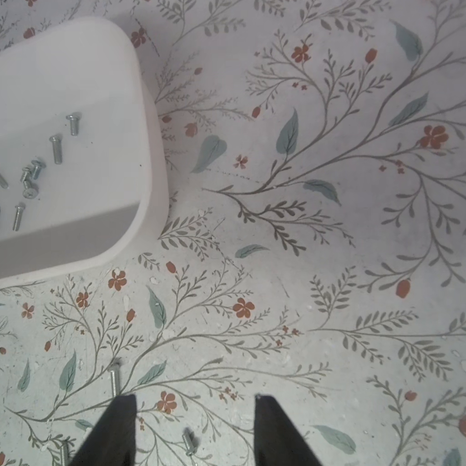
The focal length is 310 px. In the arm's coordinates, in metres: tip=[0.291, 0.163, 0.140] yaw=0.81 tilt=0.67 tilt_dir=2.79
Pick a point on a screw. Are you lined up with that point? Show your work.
Screw: pixel (55, 139)
Going straight down, the gripper lands at: (250, 344)
Offset right in the picture ≈ -0.171 m
Offset up in the picture ≈ 0.162 m
Picture right, in the arm's axes = (cos(yaw), sin(yaw)) = (cos(0.81), sin(0.81)) = (0.689, 0.724)
Picture up, in the arm's axes = (-sin(yaw), cos(yaw)) = (-0.724, 0.689)
Move = offset right · picture right + offset up · picture up = -0.171 · (0.689, 0.724) + 0.162 · (-0.724, 0.689) = (-0.235, -0.012) m
New position = tip + move = (0.291, 0.163) + (-0.235, -0.012) = (0.056, 0.151) m
Length of the move = √((-0.235)² + (-0.012)²) = 0.235 m
Lined up (within 0.02 m)? 0.235 ≥ 0.02, so no
